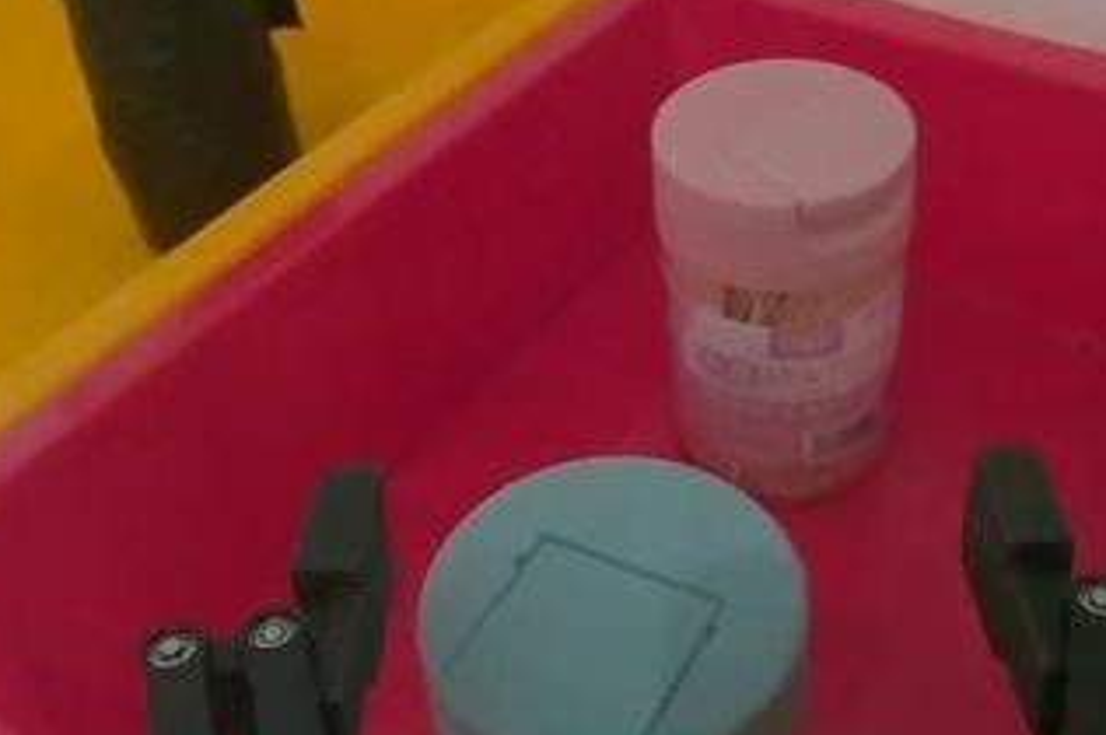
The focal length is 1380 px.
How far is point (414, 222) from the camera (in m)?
0.279
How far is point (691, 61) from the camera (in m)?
0.341
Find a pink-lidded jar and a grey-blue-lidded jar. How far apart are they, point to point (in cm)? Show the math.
Pink-lidded jar: at (782, 155), depth ≈ 24.8 cm
Grey-blue-lidded jar: at (617, 607), depth ≈ 17.0 cm
Offset in the image plane ≈ 6.5 cm
Depth offset = 24.8 − 17.0 = 7.8 cm
Distance = √(offset in the image plane² + depth offset²) = √(6.5² + 7.8²) = 10.2 cm
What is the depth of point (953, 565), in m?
0.273
